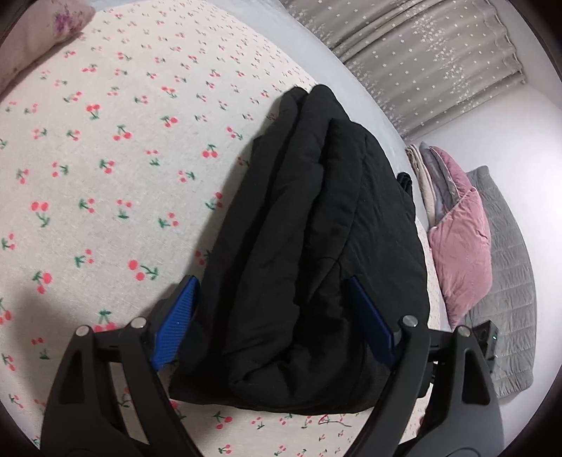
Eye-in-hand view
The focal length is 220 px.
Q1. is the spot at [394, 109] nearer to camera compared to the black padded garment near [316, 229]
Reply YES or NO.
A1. NO.

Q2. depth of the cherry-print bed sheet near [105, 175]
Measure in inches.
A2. 4in, roughly.

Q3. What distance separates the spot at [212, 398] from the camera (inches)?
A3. Depth: 3in.

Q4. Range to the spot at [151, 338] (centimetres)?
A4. Approximately 6cm.

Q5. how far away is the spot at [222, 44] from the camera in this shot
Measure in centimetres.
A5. I'd estimate 22cm.

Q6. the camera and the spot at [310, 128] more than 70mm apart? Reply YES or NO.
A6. YES.

